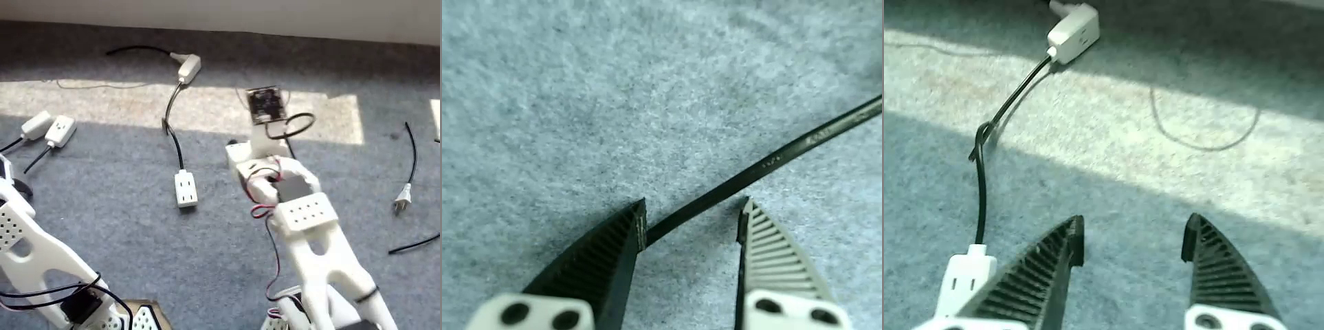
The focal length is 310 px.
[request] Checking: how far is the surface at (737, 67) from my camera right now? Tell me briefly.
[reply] The depth of the surface at (737, 67) is 0.101 metres.
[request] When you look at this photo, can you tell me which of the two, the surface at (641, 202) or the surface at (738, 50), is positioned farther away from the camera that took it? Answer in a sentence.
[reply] Comparing the surface at (738, 50) and the surface at (641, 202), the more distant object is the surface at (641, 202).
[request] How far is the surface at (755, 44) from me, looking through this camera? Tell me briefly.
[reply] The depth of the surface at (755, 44) is 0.098 metres.
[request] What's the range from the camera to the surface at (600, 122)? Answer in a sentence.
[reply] The range from the camera to the surface at (600, 122) is 0.110 metres.
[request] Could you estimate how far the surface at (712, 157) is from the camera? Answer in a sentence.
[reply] From the viewpoint of this photo, the surface at (712, 157) is 0.117 metres away.
